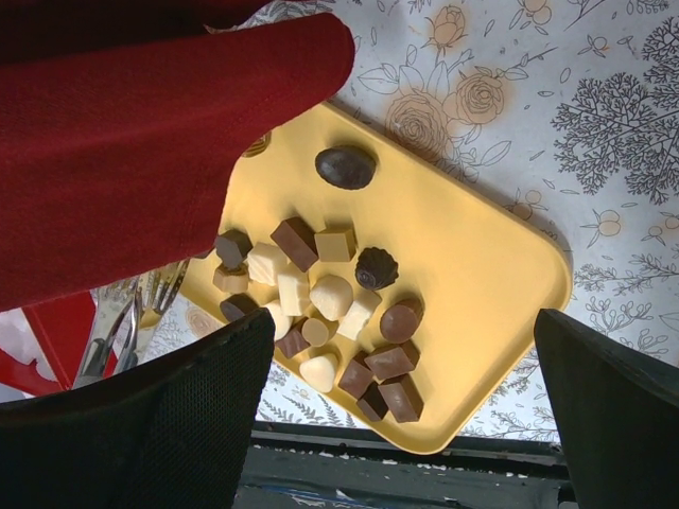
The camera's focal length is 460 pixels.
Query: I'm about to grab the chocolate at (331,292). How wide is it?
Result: 2.9 cm.
